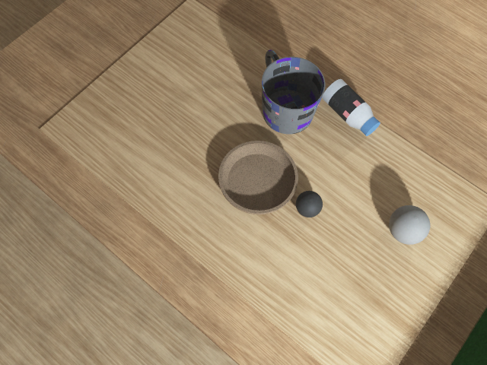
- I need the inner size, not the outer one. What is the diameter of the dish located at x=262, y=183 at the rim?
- 11 cm
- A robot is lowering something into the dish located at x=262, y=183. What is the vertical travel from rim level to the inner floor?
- 2 cm
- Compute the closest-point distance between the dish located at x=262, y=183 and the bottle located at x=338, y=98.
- 11 cm
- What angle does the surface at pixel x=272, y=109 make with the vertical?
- 4 deg
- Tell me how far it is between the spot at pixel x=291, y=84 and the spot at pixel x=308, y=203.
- 22 cm
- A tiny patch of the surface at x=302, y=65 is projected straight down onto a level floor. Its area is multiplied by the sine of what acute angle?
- 3 deg
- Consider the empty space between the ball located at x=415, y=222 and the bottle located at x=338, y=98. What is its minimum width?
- 13 cm
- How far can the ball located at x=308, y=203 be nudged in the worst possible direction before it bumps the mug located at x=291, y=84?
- 11 cm
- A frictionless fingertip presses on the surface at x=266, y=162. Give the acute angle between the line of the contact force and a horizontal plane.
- 90 deg
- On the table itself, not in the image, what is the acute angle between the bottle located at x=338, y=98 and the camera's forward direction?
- 41 deg
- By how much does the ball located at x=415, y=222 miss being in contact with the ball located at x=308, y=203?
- 10 cm
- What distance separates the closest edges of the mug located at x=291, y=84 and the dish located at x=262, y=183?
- 3 cm
